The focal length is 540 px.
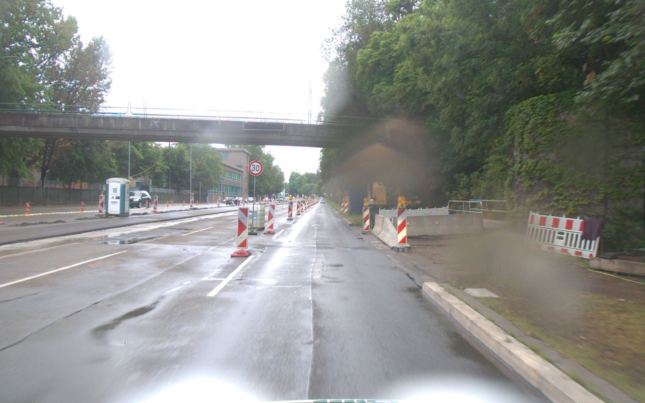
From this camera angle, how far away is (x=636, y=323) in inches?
255

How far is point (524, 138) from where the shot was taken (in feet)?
51.9

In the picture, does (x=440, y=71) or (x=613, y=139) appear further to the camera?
(x=440, y=71)

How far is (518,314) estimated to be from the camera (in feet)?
23.2

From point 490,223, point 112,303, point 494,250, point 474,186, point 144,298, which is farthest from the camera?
point 474,186

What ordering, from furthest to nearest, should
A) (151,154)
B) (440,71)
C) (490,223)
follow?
(151,154), (490,223), (440,71)

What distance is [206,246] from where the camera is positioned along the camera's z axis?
16478 mm

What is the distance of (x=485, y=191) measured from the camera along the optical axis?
2589cm

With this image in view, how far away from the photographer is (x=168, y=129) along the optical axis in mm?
32836

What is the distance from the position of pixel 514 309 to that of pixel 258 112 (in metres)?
27.6

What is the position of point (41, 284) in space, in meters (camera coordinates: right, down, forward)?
(-4.67, 1.35, 8.85)

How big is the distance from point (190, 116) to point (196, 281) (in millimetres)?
24881

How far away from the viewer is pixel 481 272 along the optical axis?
38.4ft

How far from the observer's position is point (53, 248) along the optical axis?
14152 millimetres

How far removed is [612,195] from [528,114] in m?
3.22

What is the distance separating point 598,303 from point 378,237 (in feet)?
44.3

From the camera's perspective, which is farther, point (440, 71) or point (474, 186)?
point (474, 186)

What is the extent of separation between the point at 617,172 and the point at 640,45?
6030 millimetres

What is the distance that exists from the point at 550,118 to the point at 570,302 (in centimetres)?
787

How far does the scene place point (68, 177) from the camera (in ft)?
187

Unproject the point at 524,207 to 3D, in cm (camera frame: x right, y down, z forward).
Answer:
(569, 27, 1571)

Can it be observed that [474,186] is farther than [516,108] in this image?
Yes

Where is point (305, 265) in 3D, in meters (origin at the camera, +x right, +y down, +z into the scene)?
(-0.51, 1.47, 12.48)
